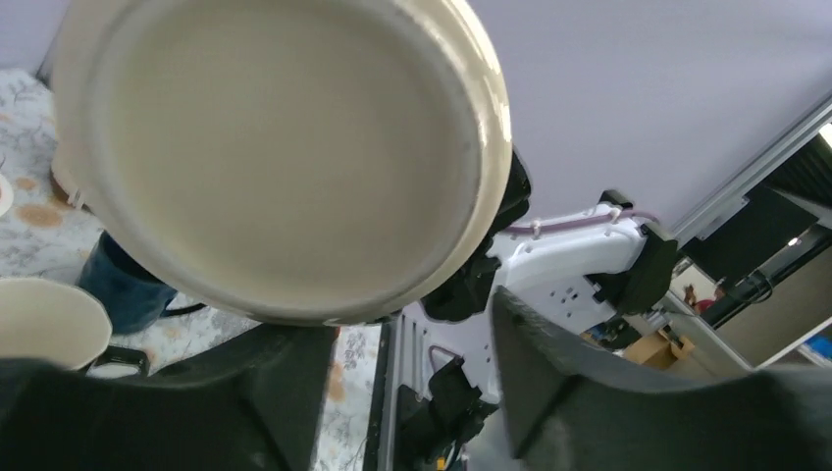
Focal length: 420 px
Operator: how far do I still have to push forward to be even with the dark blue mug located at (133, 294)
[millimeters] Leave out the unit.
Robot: 135
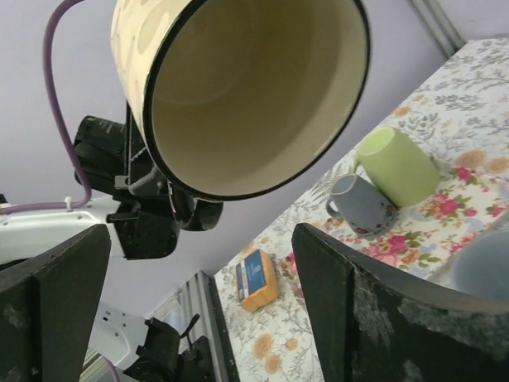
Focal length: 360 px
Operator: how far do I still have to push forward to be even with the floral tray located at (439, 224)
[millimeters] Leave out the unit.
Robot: 179
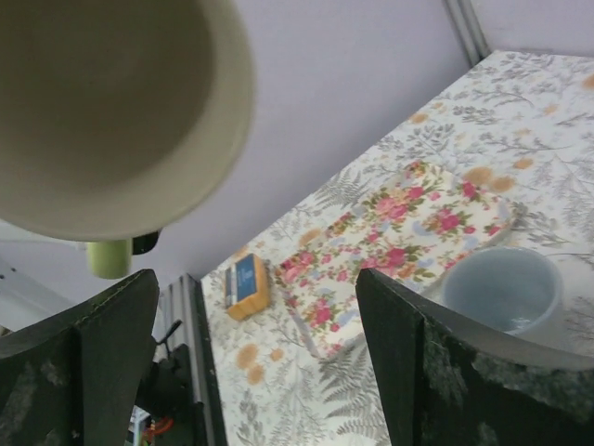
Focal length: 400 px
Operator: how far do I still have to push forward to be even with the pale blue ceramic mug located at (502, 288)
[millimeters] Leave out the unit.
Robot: 100
